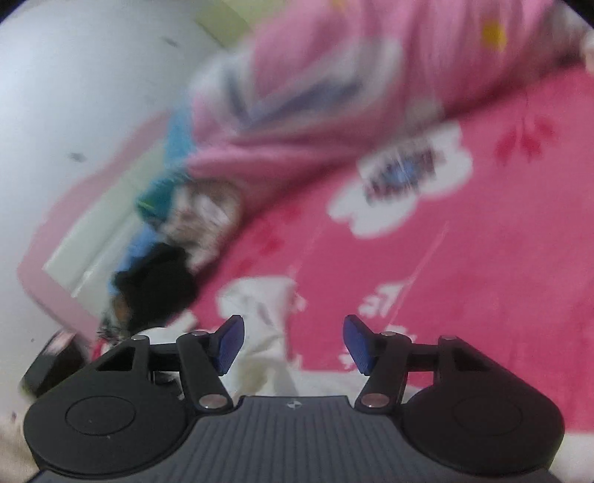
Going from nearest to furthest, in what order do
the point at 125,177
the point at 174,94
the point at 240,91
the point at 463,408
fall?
the point at 463,408, the point at 240,91, the point at 125,177, the point at 174,94

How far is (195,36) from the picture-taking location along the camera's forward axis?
1730 millimetres

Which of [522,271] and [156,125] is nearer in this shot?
[522,271]

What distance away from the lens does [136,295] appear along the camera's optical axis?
0.615 m

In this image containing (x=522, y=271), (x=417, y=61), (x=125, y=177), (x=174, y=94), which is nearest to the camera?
(x=522, y=271)

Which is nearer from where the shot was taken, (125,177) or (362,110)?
(362,110)

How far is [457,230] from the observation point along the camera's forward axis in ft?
0.897

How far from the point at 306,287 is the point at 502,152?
350 millimetres

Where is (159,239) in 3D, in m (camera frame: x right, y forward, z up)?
(-0.364, 0.690, 0.044)

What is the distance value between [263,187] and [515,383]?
0.620 metres

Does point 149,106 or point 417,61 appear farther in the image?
point 149,106

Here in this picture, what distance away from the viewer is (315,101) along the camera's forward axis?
43.2 cm

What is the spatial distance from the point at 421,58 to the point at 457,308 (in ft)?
1.258

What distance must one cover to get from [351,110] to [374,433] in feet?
1.559

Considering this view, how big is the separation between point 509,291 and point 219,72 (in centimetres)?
67.0

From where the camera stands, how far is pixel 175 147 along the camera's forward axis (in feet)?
2.896

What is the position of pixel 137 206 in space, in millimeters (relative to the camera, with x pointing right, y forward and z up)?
(-486, 757, 151)

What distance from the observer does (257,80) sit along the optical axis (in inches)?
18.28

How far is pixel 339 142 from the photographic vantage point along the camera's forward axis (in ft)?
1.607

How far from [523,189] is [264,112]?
46.5cm

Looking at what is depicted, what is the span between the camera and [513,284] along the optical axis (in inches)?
7.39

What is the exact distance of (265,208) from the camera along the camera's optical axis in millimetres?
672

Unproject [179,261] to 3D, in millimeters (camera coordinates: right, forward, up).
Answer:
(-259, 596, -13)
